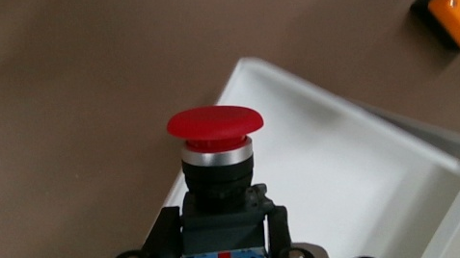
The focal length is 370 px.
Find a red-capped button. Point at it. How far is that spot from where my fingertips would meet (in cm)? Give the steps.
Where the fingertips would meet: at (222, 225), depth: about 16.4 cm
Red-capped button: at (218, 127), depth: about 14.2 cm
Ahead = object depth - fingertip depth = 14.2 - 16.4 = -2.2 cm
Right of the fingertips: about 0.0 cm
Down from the fingertips: about -4.5 cm
Straight-line distance = sqrt(ahead^2 + right^2 + down^2) = sqrt((-2.2)^2 + 0.0^2 + (-4.5)^2) = 5.0 cm
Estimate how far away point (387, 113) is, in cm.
44.9
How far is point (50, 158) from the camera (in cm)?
39.0
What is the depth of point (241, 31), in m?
0.403
